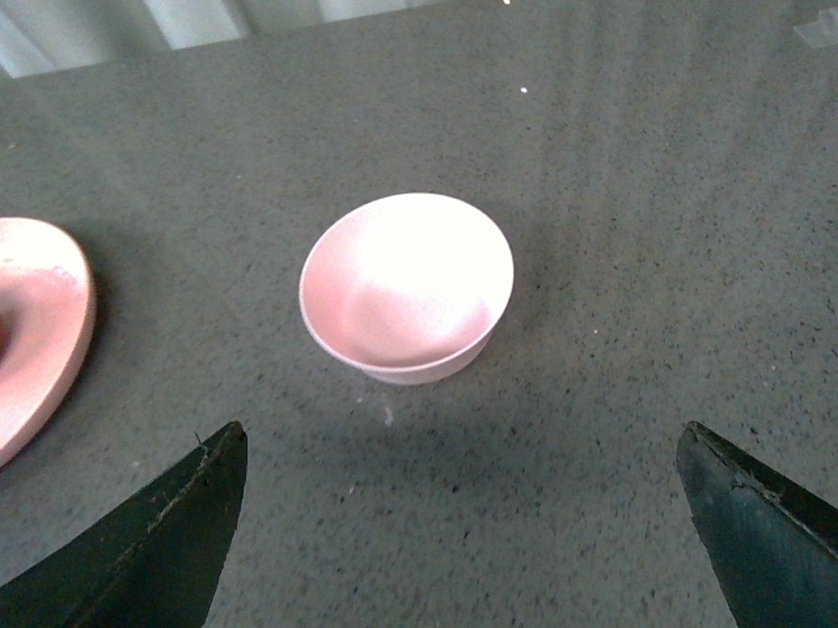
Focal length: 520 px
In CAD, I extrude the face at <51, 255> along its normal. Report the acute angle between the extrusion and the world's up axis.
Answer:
45 deg.
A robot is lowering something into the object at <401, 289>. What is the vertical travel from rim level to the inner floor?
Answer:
4.2 cm.
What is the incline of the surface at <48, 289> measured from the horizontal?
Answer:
9 deg.
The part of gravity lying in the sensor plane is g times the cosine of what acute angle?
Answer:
56 deg.
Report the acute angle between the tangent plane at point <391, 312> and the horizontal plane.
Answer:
2 deg.
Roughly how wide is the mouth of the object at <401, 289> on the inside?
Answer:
11.4 cm.
